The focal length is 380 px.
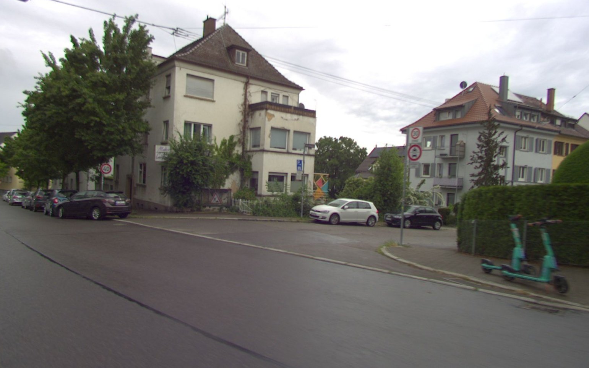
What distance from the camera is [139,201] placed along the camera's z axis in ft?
89.7

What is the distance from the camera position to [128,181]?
96.5 feet

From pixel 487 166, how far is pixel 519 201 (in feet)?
87.9

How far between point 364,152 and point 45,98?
62130 mm

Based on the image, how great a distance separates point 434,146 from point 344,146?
3506cm

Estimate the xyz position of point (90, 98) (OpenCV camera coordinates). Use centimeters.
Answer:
(-1099, -449, 1975)

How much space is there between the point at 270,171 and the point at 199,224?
9.70 metres

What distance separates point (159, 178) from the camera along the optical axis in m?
24.7

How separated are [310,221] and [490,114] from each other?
72.6 feet

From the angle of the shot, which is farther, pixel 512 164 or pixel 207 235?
pixel 512 164

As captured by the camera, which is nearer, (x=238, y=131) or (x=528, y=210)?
(x=528, y=210)

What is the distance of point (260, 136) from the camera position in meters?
25.6

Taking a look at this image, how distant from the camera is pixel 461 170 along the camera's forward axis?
3943cm

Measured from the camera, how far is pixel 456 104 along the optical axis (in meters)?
41.6

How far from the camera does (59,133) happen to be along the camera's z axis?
2086 cm

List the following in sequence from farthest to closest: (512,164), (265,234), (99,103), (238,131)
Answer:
(512,164), (238,131), (99,103), (265,234)

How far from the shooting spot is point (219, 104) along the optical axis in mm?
25280

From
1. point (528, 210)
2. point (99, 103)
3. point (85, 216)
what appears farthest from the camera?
point (99, 103)

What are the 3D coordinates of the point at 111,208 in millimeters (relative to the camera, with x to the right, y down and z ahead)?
(-8610, 1115, 17383)

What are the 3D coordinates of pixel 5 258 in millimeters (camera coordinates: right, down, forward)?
(-6010, 1520, 7534)

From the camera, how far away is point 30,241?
33.2 ft

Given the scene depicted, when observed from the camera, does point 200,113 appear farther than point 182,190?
Yes

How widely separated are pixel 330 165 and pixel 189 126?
51.2m
